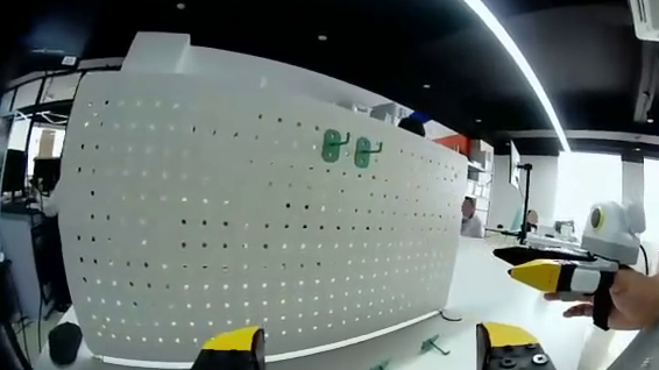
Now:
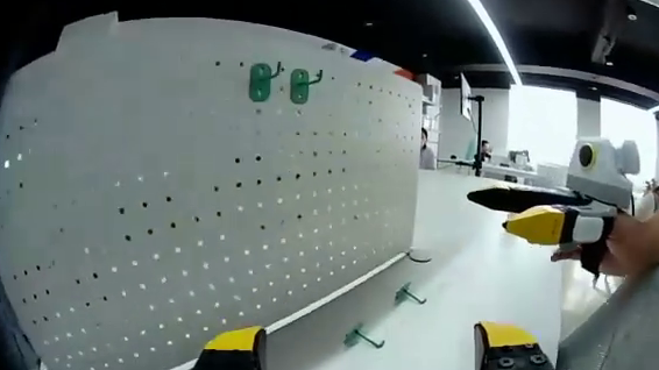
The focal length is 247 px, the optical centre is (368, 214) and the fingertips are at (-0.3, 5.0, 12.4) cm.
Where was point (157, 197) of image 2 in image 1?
[216, 219]
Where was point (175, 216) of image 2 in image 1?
[228, 239]
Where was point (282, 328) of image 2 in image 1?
[308, 356]
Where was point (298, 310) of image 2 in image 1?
[324, 344]
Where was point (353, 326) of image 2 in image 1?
[378, 363]
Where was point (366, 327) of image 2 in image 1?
[390, 366]
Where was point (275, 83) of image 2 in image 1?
[343, 148]
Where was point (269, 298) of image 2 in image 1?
[296, 327]
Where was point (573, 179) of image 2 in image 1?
[586, 240]
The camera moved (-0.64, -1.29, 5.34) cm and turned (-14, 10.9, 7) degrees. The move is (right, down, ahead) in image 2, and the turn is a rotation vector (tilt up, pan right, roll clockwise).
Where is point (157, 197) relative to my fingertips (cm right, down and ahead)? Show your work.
In image 1: (216, 219)
Lens distortion: too large to triangulate
Depth ≈ 16.4 cm
Right of the camera ≈ -19.3 cm
Down from the camera ≈ -1.6 cm
From the fingertips = (right, down, depth) - fingertips = (-19.3, -1.6, 16.4) - (-0.3, 5.0, 12.4) = (-19.0, -6.6, 4.0) cm
Between the fingers? no
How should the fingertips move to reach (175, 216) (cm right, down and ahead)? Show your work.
In image 1: (228, 239)
Lens distortion: too large to triangulate
Depth ≈ 18.2 cm
Right of the camera ≈ -18.4 cm
Down from the camera ≈ 0.3 cm
From the fingertips = (right, down, depth) - fingertips = (-18.4, 0.3, 18.2) - (-0.3, 5.0, 12.4) = (-18.1, -4.7, 5.8) cm
Between the fingers? no
